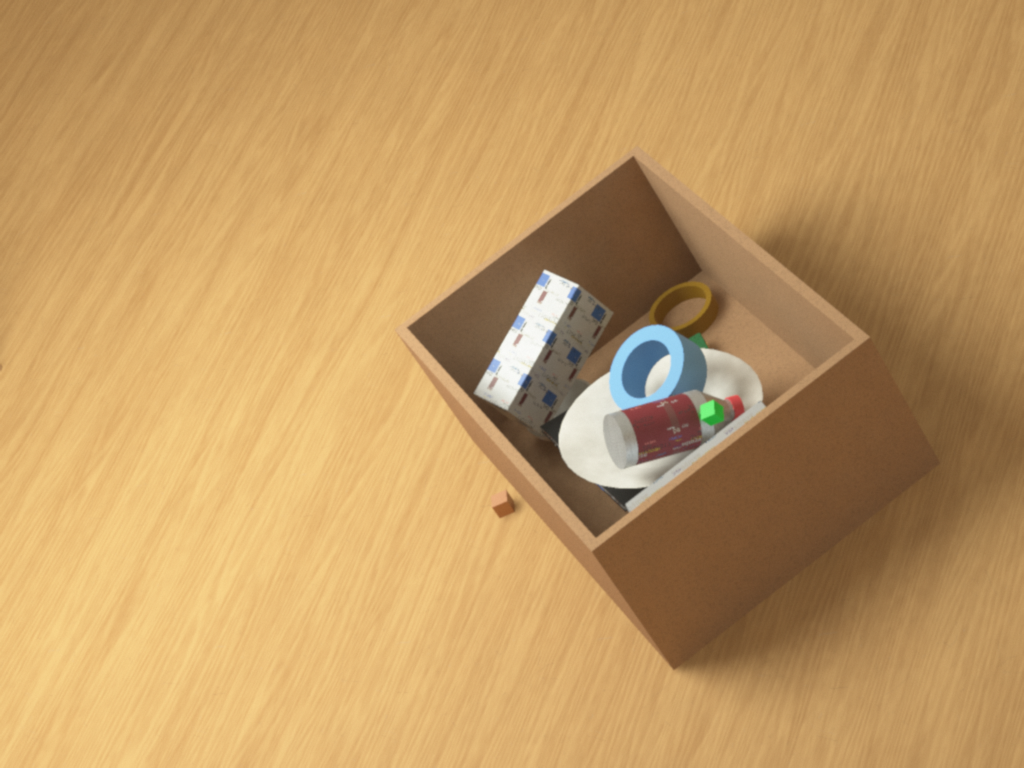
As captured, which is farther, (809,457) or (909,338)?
(909,338)

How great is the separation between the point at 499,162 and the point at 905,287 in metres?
0.854

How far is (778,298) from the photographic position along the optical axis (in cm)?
338.0

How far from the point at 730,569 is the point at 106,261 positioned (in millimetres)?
1647

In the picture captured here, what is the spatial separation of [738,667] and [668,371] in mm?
441

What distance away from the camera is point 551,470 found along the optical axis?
358.6 centimetres

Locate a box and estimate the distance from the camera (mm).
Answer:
(543, 352), 3524 mm

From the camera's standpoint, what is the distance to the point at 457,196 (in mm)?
4144

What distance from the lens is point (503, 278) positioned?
3.602 m

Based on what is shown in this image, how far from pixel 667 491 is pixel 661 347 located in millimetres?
329

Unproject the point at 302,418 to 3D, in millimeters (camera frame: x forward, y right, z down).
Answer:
(3935, -299, 49)

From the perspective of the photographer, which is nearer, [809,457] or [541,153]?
[809,457]

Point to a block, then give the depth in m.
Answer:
(502,504), 3.557 m

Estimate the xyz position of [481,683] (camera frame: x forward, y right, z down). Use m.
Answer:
(3.371, -0.037, 0.366)

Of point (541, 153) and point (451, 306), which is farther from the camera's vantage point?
point (541, 153)

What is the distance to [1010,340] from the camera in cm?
334.9

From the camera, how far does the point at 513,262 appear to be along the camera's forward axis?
3.598 m

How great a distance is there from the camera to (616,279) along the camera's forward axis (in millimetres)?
3677

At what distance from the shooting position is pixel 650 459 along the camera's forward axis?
3.275m
